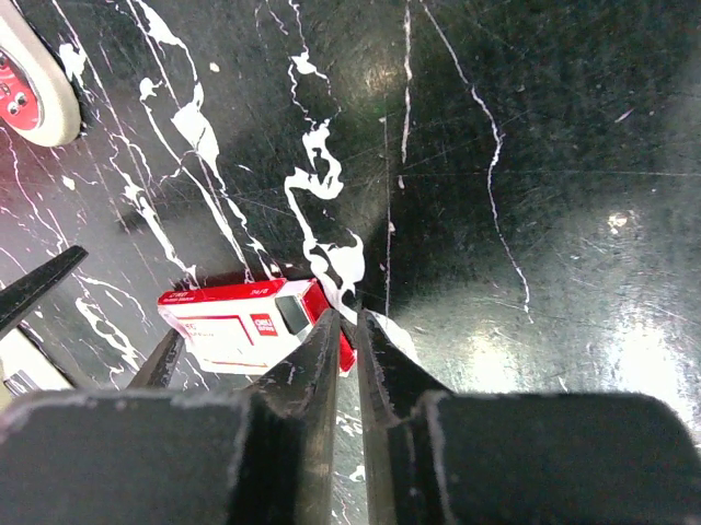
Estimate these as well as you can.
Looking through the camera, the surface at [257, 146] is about 0.127 m away.
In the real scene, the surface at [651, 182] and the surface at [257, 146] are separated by 0.101 m, point to point.
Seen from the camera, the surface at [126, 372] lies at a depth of 0.262 m.
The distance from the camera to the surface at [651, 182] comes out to 0.092 m.
